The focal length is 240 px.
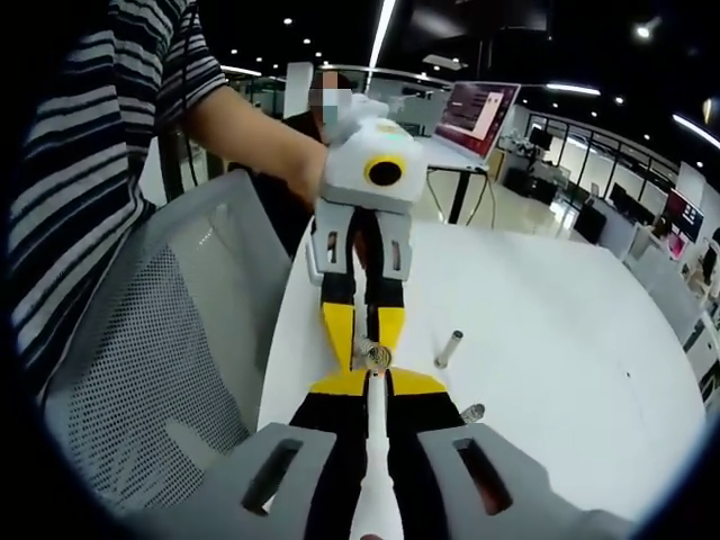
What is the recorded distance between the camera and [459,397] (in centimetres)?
22.0

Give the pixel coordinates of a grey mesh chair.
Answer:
(170, 338)

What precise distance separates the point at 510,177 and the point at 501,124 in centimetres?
436.1

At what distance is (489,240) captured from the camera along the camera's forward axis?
52.6 centimetres

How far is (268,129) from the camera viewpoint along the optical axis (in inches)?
9.03

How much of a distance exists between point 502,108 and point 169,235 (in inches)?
26.17

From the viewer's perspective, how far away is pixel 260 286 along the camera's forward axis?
0.305 metres

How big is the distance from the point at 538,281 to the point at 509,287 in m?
0.099

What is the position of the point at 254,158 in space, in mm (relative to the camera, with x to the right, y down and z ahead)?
(-135, -132, 241)

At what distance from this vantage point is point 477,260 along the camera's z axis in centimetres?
44.4

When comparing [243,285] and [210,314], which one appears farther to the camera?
[243,285]

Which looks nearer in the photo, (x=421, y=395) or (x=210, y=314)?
(x=421, y=395)

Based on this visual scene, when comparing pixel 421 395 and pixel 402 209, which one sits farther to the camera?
pixel 402 209

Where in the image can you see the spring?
(378, 358)

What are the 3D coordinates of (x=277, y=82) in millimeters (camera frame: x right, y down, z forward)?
(-1982, -4074, 3769)

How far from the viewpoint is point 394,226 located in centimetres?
19.1

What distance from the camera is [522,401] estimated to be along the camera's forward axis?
8.22 inches

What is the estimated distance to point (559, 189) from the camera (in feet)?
11.309

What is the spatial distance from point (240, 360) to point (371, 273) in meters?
0.185
